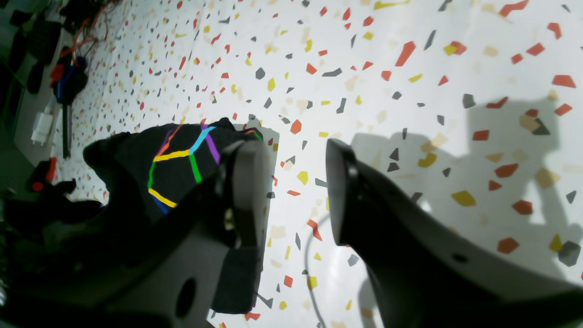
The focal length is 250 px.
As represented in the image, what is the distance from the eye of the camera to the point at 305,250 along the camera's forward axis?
219 mm

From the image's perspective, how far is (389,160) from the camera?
19.5 centimetres

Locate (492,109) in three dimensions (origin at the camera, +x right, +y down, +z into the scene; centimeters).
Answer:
(13.8, -3.8, 17.0)

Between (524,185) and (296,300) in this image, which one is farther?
(296,300)

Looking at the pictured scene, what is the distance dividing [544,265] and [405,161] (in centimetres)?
10.0

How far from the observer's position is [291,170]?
23.7 cm

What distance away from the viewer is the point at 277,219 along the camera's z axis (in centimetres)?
23.6

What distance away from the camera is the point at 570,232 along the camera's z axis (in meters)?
0.143

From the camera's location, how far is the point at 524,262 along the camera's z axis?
0.492 feet

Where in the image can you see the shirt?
(182,164)

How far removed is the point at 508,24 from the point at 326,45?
137 mm

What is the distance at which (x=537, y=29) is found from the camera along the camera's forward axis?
0.167 metres

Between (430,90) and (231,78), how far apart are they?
20.8cm

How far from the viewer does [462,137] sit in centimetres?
17.5

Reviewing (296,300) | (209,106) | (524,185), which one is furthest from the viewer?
(209,106)

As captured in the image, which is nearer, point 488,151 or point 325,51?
point 488,151

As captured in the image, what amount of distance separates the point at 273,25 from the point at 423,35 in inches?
6.07

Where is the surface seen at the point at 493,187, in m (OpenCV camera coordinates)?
(0.133, 0.015, 0.163)
